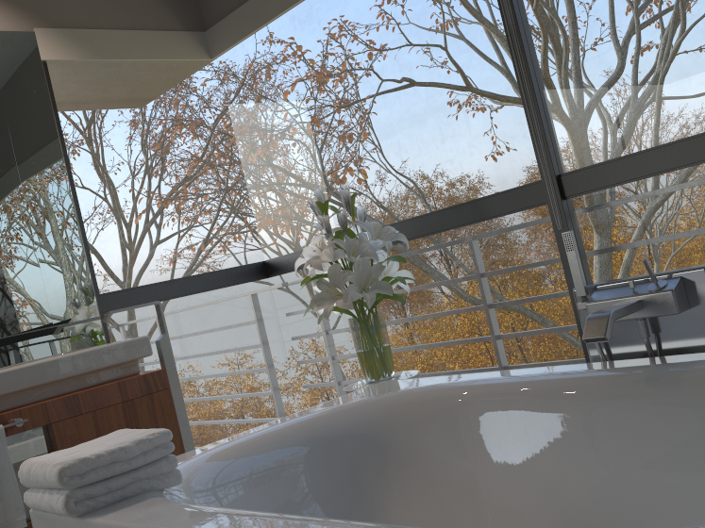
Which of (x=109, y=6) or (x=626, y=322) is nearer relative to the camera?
(x=626, y=322)

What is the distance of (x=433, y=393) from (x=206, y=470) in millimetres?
748

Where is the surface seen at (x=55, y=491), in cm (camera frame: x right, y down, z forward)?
(-71, 54, 196)

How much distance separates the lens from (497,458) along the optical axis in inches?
94.1

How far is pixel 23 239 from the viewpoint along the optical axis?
3528 millimetres

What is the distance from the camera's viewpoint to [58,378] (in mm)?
3142

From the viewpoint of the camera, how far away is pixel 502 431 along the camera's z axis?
240cm

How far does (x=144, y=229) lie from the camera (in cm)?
2428

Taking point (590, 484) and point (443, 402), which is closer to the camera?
point (590, 484)

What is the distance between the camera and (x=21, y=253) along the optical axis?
138 inches

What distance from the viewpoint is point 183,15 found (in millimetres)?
4319

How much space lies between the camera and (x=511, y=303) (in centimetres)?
677

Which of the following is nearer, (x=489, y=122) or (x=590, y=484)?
(x=590, y=484)

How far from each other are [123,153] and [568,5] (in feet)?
36.7

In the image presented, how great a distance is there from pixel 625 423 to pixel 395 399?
2.50 ft

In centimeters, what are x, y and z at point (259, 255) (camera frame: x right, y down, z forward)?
(-80, -7, 712)

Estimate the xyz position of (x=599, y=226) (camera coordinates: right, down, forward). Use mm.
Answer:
(4290, -649, 14742)

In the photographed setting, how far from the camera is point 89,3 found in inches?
156

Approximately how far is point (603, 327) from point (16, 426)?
200 cm

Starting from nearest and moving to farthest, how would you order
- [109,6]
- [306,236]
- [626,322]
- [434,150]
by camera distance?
[626,322] < [109,6] < [434,150] < [306,236]

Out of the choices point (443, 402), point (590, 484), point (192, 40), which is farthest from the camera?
point (192, 40)

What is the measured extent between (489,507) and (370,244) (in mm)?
1132

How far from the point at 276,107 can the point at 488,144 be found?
96.1ft
